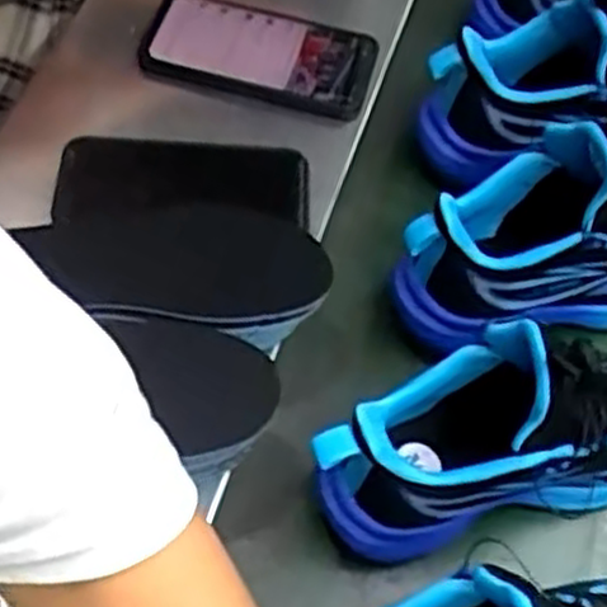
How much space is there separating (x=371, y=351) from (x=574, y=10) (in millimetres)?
253

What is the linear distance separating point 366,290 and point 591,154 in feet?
0.585

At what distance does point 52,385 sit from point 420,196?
435 millimetres

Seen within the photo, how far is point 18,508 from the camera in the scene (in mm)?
248

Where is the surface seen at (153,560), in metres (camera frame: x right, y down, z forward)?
(-0.042, 0.071, 0.262)

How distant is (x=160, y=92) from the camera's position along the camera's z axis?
0.677 meters

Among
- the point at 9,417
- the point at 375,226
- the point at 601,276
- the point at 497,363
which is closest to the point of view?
the point at 9,417

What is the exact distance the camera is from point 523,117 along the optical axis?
60.6cm

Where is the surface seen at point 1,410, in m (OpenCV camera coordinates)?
(-0.079, 0.028, 0.245)

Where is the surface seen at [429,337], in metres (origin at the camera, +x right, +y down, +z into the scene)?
(0.078, 0.020, 0.581)

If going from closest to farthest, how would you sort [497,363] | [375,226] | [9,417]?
[9,417]
[497,363]
[375,226]

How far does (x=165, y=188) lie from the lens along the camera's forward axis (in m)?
0.583

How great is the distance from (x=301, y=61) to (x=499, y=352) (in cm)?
29.1

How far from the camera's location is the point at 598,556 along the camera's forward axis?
55.1cm

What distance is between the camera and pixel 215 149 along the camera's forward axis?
2.090ft

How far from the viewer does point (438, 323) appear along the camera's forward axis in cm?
57.4

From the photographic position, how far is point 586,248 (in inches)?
20.89

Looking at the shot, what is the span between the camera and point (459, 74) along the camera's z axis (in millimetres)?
604

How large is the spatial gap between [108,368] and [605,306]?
1.338 ft

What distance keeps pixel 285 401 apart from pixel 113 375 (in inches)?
12.22

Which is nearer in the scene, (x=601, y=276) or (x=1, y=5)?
(x=601, y=276)

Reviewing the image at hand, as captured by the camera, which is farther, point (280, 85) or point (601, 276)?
point (280, 85)

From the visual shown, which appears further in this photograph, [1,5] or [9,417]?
[1,5]
